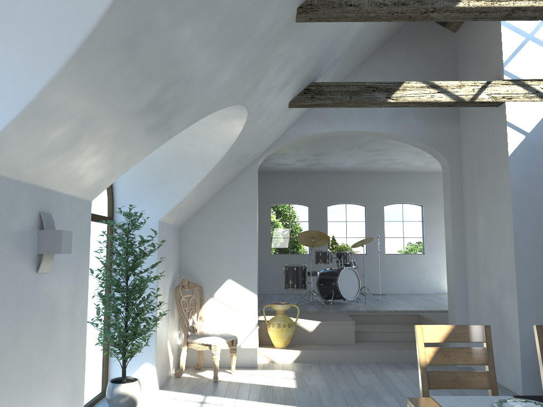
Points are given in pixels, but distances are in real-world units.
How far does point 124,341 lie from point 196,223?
2.22 m

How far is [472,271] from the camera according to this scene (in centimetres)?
597

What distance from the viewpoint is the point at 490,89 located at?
16.8 feet

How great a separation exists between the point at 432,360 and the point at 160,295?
2749mm

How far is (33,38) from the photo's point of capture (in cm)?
184

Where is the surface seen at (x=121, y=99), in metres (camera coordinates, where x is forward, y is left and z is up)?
(2.42, 0.77, 0.53)

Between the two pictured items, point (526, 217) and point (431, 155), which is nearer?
point (526, 217)

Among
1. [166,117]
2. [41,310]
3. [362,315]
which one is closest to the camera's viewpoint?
[41,310]

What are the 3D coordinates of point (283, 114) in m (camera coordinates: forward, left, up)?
(5.41, -0.14, 1.03)

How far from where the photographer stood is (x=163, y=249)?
5.26 meters

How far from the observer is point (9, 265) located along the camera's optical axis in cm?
223

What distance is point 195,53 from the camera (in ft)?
8.60

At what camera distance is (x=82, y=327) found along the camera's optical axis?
3066mm

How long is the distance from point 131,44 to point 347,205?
982 cm

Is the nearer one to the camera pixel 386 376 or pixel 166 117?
pixel 166 117

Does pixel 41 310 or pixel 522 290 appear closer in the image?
pixel 41 310

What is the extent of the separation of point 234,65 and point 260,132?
211cm

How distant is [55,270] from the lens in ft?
8.86

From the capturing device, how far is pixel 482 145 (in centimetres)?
567

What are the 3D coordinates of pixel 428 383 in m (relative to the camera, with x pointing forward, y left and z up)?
(2.84, -0.95, -1.09)

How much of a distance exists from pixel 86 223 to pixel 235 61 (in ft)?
4.82

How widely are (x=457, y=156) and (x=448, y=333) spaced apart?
392 cm

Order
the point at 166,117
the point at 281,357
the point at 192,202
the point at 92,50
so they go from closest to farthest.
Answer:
1. the point at 92,50
2. the point at 166,117
3. the point at 192,202
4. the point at 281,357
